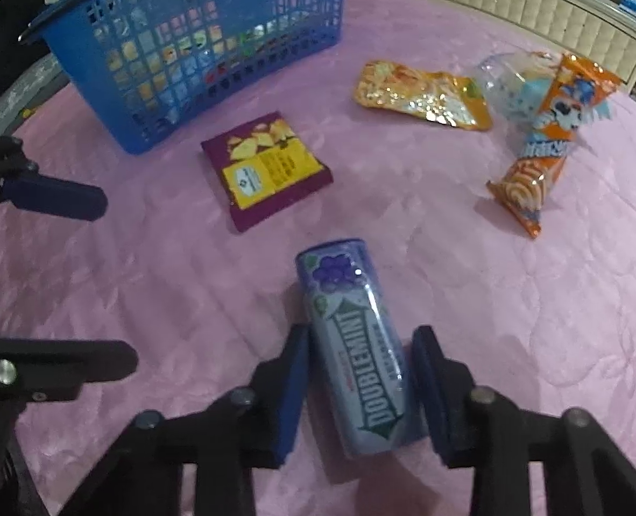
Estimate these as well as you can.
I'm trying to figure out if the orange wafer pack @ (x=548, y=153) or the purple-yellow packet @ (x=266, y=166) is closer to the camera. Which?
the orange wafer pack
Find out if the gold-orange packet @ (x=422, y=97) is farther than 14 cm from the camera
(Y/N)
Y
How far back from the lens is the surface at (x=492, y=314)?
12 cm
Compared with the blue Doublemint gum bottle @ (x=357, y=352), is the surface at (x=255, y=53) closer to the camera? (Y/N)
N
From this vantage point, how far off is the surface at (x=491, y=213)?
15 cm
